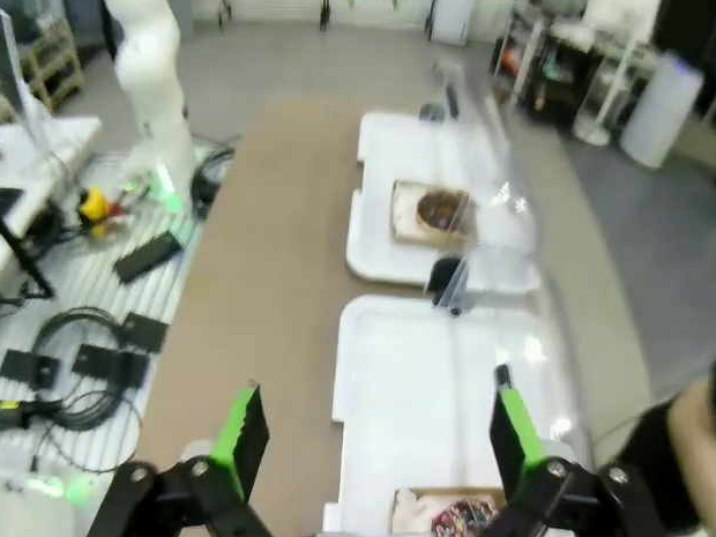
Question: the depth at pixel (187, 57)?
a. 2.99 metres
b. 0.66 metres
c. 1.40 metres
d. 6.37 metres
Answer: a

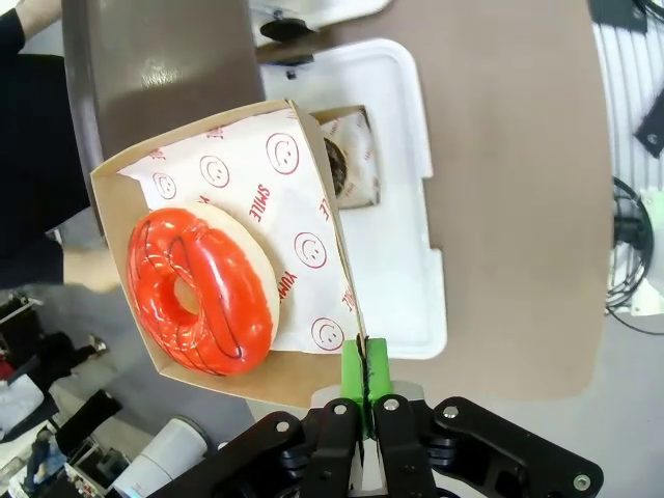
Question: the depth at pixel (142, 347)?
a. 4.71 metres
b. 1.42 metres
c. 2.58 metres
d. 0.78 metres
Answer: c

